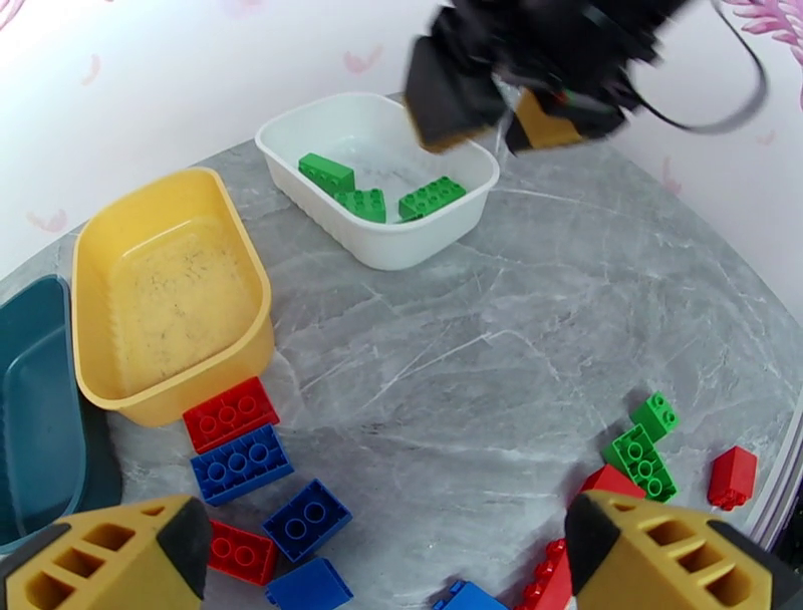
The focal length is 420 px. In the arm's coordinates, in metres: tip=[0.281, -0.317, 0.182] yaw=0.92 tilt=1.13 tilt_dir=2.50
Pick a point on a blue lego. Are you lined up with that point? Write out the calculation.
Blue lego: at (241, 464)
Going straight down, the gripper lands at: (391, 561)
Gap right in the image ≈ -0.100 m
Gap up in the image ≈ 0.059 m
Image right, in the arm's axes = (cos(yaw), sin(yaw)) = (cos(0.92), sin(0.92)) = (0.606, 0.796)
Image up, in the arm's axes = (-sin(yaw), cos(yaw)) = (-0.796, 0.606)
Move = gap right × image right + gap up × image up = -0.100 × (0.606, 0.796) + 0.059 × (-0.796, 0.606) = (-0.108, -0.044) m
New position = tip + move = (0.281, -0.317) + (-0.108, -0.044) = (0.173, -0.361) m
Distance to move = √((-0.108)² + (-0.044)²) = 0.117 m
Lined up (within 0.02 m)? 0.117 ≥ 0.02, so no
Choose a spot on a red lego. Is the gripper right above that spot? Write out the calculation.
Red lego: at (231, 413)
Going straight down, the gripper lands at: (391, 561)
Gap right in the image ≈ -0.112 m
Gap up in the image ≈ 0.094 m
Image right, in the arm's axes = (cos(yaw), sin(yaw)) = (cos(0.92), sin(0.92)) = (0.606, 0.796)
Image up, in the arm's axes = (-sin(yaw), cos(yaw)) = (-0.796, 0.606)
Move = gap right × image right + gap up × image up = -0.112 × (0.606, 0.796) + 0.094 × (-0.796, 0.606) = (-0.143, -0.032) m
New position = tip + move = (0.281, -0.317) + (-0.143, -0.032) = (0.138, -0.349) m
Distance to move = √((-0.143)² + (-0.032)²) = 0.147 m
Lined up (within 0.02 m)? 0.147 ≥ 0.02, so no
